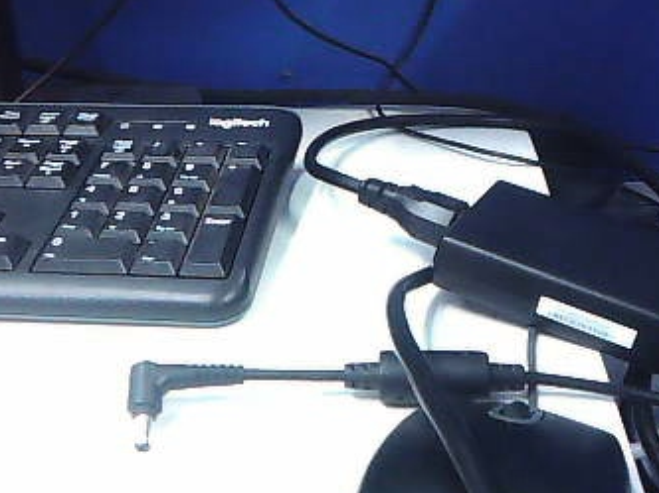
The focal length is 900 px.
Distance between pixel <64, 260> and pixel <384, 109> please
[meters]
around 0.256 m
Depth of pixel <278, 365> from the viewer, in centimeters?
around 31.0 cm
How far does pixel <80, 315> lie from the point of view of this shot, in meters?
around 0.332 m
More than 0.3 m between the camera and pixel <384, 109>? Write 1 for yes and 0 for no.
1
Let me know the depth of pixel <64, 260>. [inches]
around 13.4 in
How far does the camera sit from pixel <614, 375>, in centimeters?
around 30.4 cm
